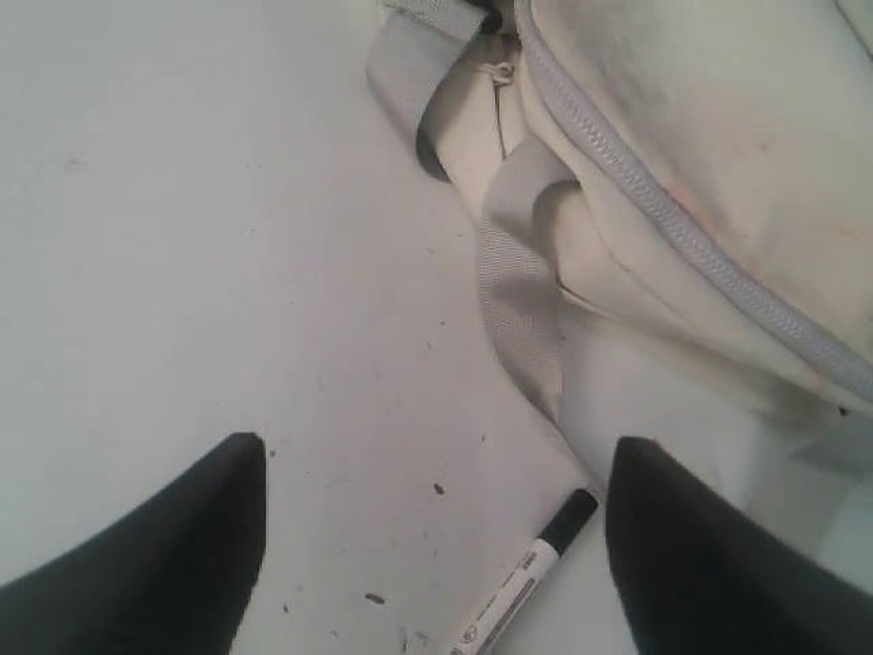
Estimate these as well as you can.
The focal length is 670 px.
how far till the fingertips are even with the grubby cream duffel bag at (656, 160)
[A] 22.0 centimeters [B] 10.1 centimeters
A
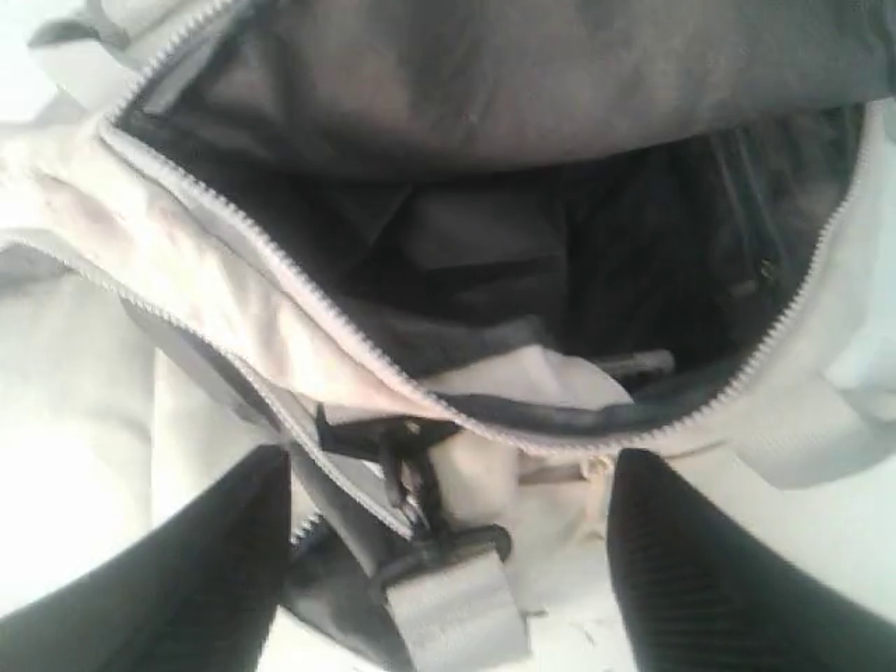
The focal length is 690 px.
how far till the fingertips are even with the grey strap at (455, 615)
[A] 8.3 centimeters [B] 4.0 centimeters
A
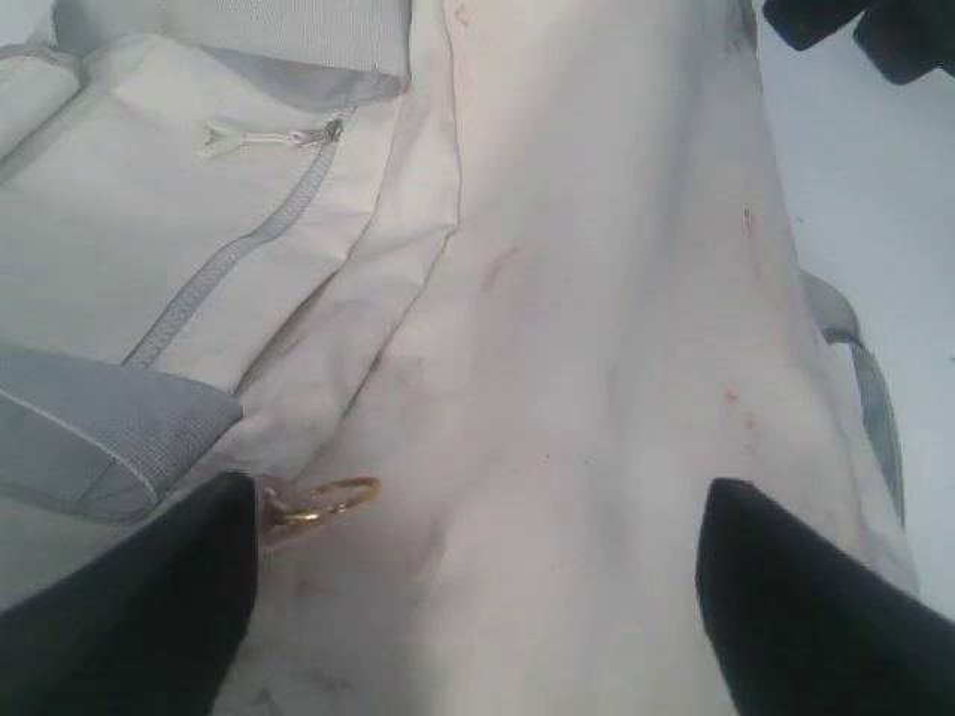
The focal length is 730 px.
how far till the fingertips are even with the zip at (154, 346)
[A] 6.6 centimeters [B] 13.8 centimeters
B
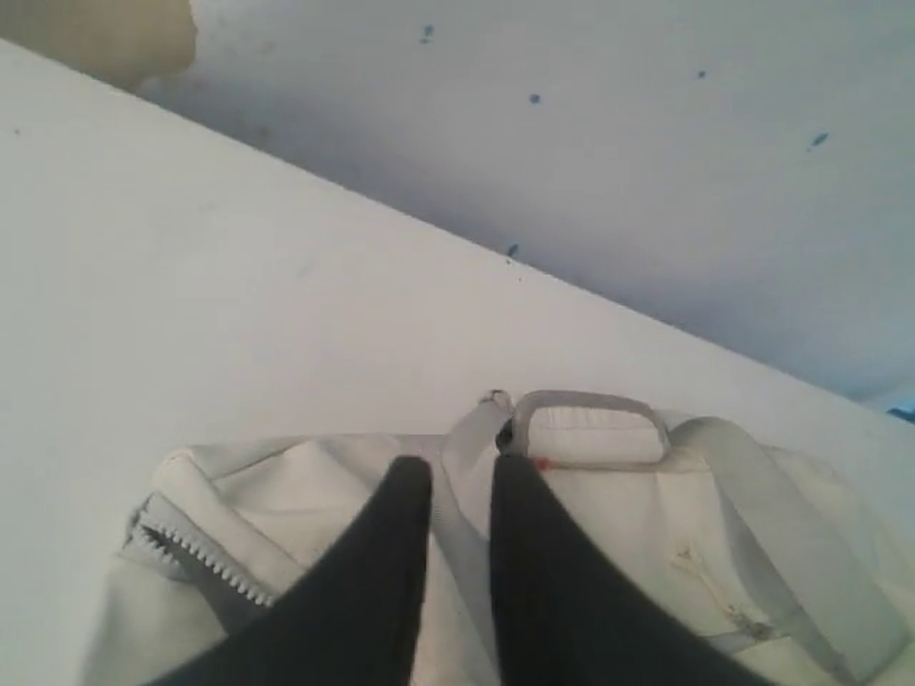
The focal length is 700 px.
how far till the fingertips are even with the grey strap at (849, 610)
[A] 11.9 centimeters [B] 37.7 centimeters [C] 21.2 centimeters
C
